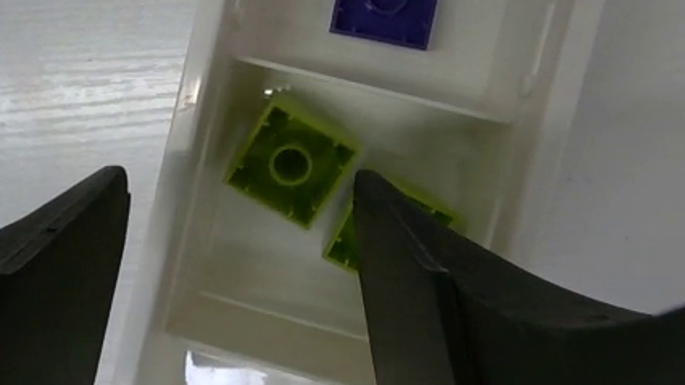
The side of the image the green brick at pixel x=292, y=163 must move toward to reach the white tray at pixel x=421, y=103 is the right.
For the green brick at pixel x=292, y=163 versus the white tray at pixel x=421, y=103 in the camera frame, the vertical direction is down.
